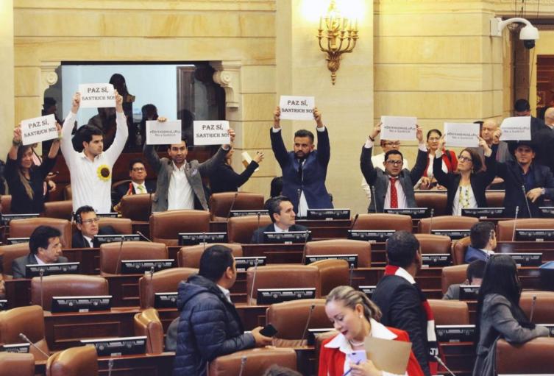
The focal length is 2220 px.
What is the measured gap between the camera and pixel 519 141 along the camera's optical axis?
2011cm

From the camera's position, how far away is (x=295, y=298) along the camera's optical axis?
13054 mm

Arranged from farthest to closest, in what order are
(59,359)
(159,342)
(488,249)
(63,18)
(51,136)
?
(63,18) > (51,136) > (488,249) > (159,342) > (59,359)

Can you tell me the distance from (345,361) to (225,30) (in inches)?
643

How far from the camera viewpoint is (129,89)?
81.0 feet

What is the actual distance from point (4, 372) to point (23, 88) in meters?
13.5

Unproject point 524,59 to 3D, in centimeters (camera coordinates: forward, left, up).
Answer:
(2679, -299, 155)

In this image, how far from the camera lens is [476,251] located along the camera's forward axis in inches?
556

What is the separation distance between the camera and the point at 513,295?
10.9 meters

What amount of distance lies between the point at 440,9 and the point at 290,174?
6.34m

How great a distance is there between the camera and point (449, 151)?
22342mm

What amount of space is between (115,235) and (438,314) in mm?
4355

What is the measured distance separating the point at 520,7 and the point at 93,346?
15.8 m

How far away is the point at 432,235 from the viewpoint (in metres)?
16.1

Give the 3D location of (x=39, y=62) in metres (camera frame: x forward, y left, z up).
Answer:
(23.37, 2.50, 1.33)

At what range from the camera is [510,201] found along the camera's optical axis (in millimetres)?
18457

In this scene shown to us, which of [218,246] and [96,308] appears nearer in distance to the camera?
[218,246]

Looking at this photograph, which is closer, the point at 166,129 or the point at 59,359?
the point at 59,359

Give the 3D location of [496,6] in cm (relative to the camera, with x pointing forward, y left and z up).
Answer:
(2538, -252, 208)

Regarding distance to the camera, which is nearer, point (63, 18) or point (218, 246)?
point (218, 246)

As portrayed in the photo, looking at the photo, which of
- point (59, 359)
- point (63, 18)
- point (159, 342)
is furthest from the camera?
point (63, 18)

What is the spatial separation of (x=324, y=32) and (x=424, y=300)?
1399 cm

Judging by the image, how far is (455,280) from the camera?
13947 millimetres
